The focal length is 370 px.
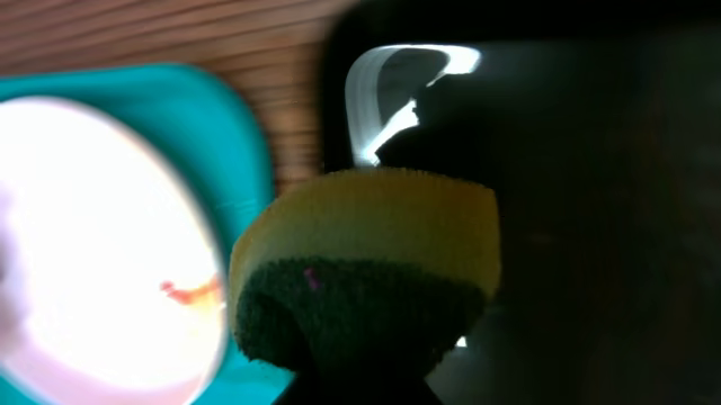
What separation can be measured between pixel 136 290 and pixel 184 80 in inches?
5.21

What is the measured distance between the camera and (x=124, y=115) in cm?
19.0

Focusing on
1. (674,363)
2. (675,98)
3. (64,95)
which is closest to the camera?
(675,98)

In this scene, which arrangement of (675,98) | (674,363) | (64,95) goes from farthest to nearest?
(64,95)
(674,363)
(675,98)

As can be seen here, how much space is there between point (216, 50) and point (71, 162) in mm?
113

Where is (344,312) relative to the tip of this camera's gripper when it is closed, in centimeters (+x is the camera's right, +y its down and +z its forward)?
(-0.2, -1.4, -2.8)

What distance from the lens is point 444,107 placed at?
15.2cm

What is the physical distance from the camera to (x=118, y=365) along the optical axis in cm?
23.5

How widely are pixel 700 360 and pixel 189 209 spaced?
0.243 meters

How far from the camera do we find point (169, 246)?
20.3cm

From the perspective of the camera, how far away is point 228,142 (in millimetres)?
179

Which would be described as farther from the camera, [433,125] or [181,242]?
[181,242]

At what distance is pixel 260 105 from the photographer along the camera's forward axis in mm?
172

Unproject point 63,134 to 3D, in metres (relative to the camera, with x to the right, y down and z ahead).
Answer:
(-0.163, -0.037, 0.200)

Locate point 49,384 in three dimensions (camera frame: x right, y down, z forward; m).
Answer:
(-0.211, 0.126, 0.248)

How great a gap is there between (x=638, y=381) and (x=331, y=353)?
0.166 metres

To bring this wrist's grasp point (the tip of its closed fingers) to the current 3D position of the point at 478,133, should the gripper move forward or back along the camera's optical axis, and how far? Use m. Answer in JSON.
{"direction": "forward", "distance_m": 0.056}

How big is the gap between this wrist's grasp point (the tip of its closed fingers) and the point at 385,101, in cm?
10.0

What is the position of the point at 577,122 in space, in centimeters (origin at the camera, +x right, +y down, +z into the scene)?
(8.6, -3.1, 14.1)

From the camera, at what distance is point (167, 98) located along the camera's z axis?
17.7cm

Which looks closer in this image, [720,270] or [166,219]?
[720,270]

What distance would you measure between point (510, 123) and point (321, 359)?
4.79 inches

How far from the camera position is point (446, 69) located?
5.83 inches

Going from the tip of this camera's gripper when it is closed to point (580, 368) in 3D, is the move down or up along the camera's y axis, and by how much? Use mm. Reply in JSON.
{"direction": "down", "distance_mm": 41}

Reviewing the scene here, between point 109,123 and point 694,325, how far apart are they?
0.947 feet

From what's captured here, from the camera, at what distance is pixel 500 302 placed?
0.542 feet

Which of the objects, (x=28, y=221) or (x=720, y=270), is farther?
(x=28, y=221)
